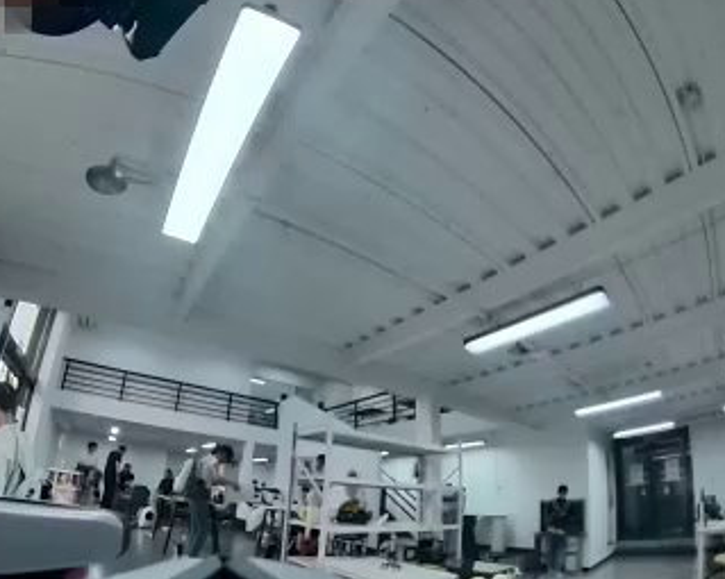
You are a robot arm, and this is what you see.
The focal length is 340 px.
The spot at (314, 398) is less than 11 m from camera, true?
yes
Report the depth difference of the spot at (526, 468) with respect to the spot at (44, 205).
roughly 4.14 m
For the spot at (121, 382) and the spot at (137, 289), how much farther from the camera is the first?
roughly 2.05 m
distance from camera to the spot at (421, 216)?
roughly 2.37 m
Please report the distance between the lens and the spot at (421, 455).
roughly 4.06 m
What distance is there between the spot at (421, 216) and the spot at (314, 398)?
roughly 4.56 m
